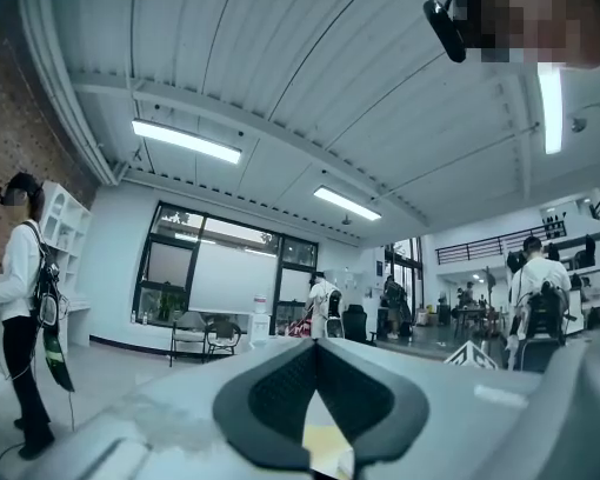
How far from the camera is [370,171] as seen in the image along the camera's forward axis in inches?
85.19

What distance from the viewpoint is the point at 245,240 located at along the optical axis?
3486 mm

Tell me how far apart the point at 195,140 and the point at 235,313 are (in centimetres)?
281.3

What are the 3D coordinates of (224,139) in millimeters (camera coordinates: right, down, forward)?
(-909, -1200, 1892)

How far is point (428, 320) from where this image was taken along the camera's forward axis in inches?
201.59

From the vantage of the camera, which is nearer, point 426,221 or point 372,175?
point 372,175

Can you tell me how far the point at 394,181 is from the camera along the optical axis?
2.275 metres

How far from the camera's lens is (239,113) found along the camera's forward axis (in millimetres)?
1474

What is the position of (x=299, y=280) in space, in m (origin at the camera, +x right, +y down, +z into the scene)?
(-0.015, 0.891, 3.818)

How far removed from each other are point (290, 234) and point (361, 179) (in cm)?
215.8

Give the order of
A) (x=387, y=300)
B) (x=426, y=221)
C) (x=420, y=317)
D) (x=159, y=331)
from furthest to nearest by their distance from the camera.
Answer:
(x=420, y=317) > (x=387, y=300) > (x=426, y=221) > (x=159, y=331)

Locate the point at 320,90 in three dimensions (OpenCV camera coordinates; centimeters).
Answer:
(16.1, -129.7, 127.1)

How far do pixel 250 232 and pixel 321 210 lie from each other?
150.9 centimetres

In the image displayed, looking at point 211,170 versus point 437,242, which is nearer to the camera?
point 211,170

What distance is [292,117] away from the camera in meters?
1.573

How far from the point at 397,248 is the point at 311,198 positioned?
3704 mm

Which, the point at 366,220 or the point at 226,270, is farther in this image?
the point at 366,220

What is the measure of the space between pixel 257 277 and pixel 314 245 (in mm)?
1569

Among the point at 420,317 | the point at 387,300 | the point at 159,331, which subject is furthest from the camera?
the point at 420,317

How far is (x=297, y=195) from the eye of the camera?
2973mm

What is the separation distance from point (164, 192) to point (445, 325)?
28.268 ft

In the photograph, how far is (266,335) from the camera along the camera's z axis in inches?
102.61

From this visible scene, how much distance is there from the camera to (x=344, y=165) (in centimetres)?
203.4
